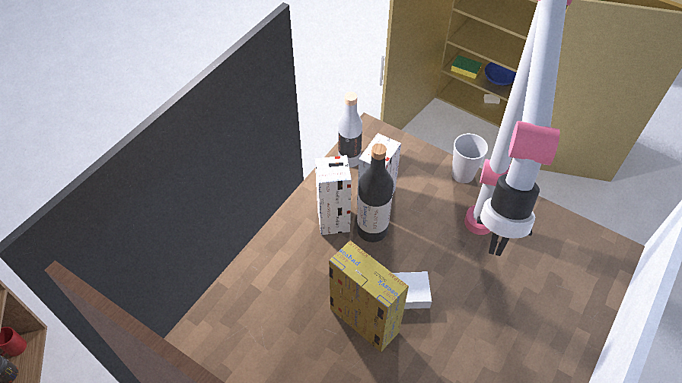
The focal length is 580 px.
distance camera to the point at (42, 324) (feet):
7
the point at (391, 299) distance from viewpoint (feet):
3
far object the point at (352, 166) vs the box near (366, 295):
point at (352, 166)
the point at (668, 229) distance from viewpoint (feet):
4
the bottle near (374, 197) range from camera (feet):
4
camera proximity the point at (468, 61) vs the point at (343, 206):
point at (343, 206)
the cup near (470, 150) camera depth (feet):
5
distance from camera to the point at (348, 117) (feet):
5
